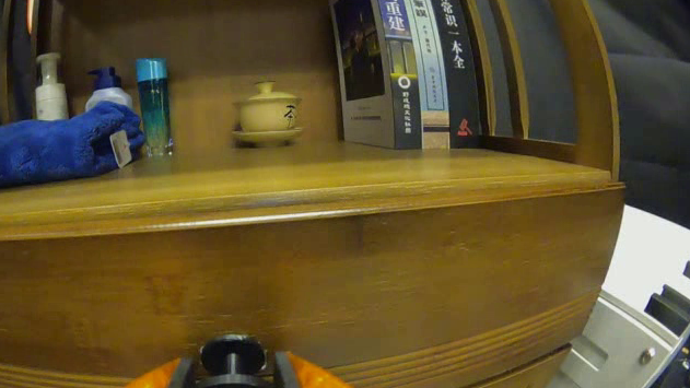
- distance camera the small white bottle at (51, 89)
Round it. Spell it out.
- Thirty-three centimetres.
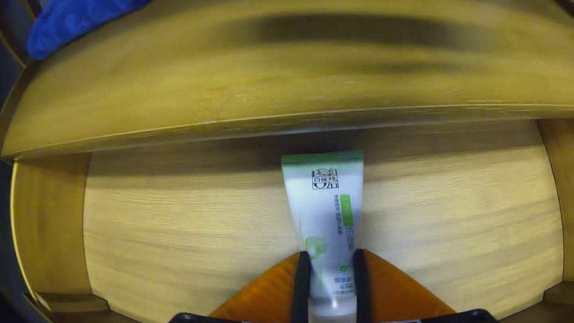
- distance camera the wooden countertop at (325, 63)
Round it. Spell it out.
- Nine centimetres.
